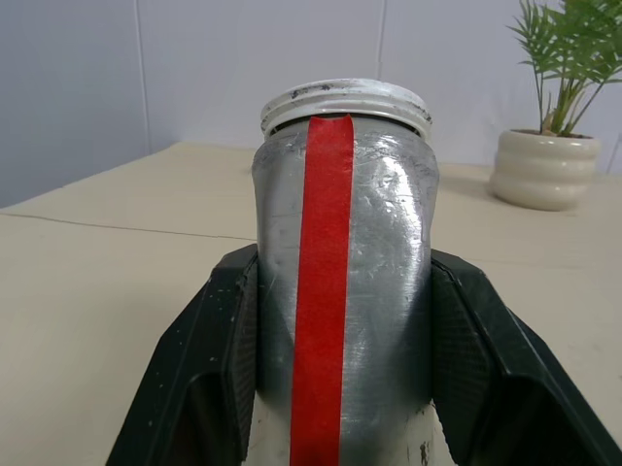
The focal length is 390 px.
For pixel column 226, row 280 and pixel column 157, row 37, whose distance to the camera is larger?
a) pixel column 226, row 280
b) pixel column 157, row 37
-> b) pixel column 157, row 37
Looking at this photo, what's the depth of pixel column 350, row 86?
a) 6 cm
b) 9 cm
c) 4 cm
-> b) 9 cm
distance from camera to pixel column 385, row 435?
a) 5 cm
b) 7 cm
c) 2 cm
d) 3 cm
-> b) 7 cm
